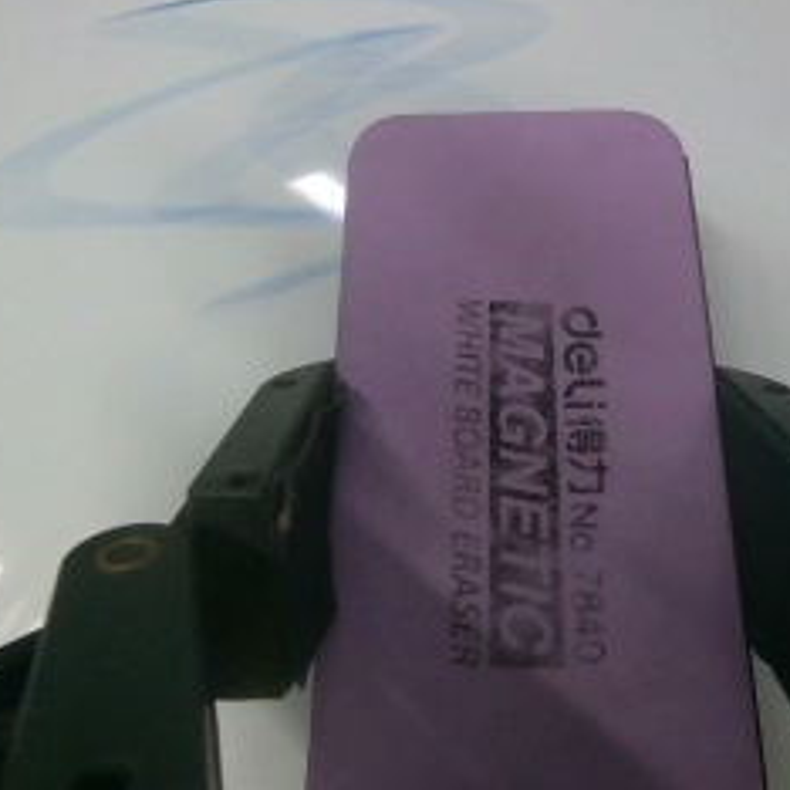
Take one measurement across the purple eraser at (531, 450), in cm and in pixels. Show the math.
True size ≈ 4.4 cm
Opposite edges: (339, 450), (717, 450)
Size in the image = 717 - 339 = 378 px
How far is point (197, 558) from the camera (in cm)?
7.0
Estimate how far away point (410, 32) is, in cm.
15.6
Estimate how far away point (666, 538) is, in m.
0.082
